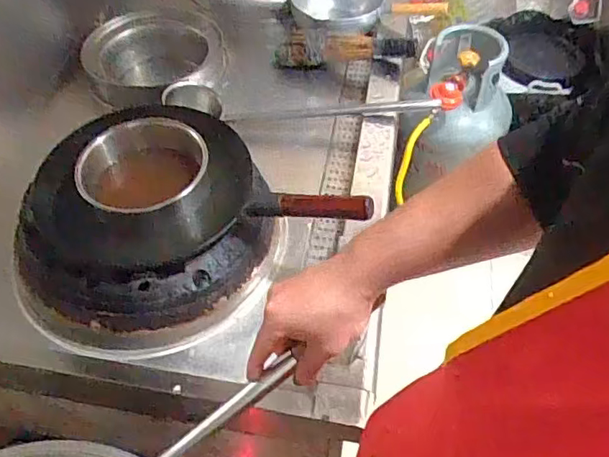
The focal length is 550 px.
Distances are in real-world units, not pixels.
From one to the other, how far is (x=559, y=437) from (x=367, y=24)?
1.23 metres

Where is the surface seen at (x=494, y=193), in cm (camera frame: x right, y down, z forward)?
(16.1, -2.9, 46.6)

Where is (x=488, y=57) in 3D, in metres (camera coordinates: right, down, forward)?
(0.515, -0.478, 1.536)

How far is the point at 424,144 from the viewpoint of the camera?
1546 mm

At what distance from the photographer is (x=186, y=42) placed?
55.17 inches

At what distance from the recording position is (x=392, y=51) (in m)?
1.23

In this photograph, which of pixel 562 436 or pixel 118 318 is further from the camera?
pixel 118 318

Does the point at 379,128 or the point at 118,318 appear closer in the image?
the point at 118,318

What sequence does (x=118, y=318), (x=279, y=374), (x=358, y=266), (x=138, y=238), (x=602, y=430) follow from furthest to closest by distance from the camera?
(x=138, y=238) → (x=118, y=318) → (x=279, y=374) → (x=358, y=266) → (x=602, y=430)

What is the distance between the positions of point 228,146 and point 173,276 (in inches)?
10.63

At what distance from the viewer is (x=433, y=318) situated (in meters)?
0.87

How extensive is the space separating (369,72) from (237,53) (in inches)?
21.44

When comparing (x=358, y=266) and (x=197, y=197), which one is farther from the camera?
(x=197, y=197)

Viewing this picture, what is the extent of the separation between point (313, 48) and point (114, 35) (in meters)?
0.53

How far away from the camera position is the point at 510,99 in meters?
1.65

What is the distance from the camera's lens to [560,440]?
0.698 ft

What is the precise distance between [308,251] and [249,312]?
158mm

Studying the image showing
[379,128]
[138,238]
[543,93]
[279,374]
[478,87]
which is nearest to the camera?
[279,374]

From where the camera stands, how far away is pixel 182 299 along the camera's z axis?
2.676 feet

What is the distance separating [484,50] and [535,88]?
10.25 inches

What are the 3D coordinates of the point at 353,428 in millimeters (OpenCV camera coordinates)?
(65, 268, 735)

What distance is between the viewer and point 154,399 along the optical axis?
78.7 centimetres

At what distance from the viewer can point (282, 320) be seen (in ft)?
1.66
